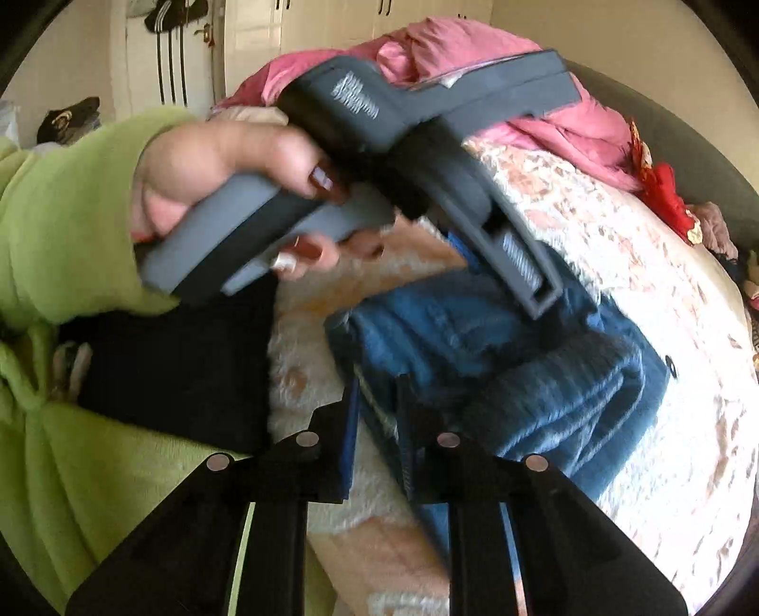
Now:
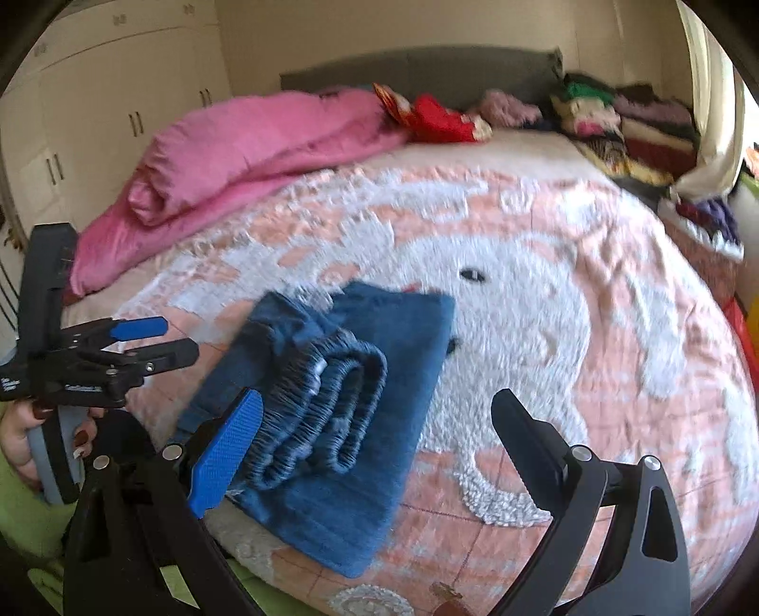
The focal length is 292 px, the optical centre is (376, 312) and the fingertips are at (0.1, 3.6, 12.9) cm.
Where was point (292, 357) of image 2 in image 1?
[592, 339]
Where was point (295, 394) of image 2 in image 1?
[584, 380]
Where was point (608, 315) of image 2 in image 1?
[717, 481]
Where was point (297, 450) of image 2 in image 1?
[550, 438]
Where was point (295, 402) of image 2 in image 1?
[580, 389]
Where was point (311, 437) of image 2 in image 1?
[566, 432]
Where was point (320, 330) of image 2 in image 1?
[601, 325]
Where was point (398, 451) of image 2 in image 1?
[592, 491]
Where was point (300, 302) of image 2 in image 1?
[580, 279]
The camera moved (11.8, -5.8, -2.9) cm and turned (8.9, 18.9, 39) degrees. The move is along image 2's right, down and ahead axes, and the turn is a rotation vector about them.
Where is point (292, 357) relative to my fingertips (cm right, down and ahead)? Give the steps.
Same point in image 1: (592, 339)
Lens distortion: too large to triangulate
Estimated depth ≈ 18.7 cm
Right of the camera ≈ -5.6 cm
Down from the camera ≈ 3.1 cm
Offset = (right, down, depth) − fingertips = (-5.6, 3.1, 18.7) − (0.1, 3.6, 12.9) = (-5.7, -0.5, 5.8) cm
Would the fingertips close on that exact spot? no
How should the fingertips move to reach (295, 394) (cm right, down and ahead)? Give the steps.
Same point in image 1: (584, 380)
Lens distortion: too large to triangulate
Estimated depth ≈ 16.9 cm
Right of the camera ≈ -5.0 cm
Down from the camera ≈ 5.0 cm
Offset = (right, down, depth) − fingertips = (-5.0, 5.0, 16.9) − (0.1, 3.6, 12.9) = (-5.1, 1.4, 4.0) cm
Would the fingertips close on that exact spot? no
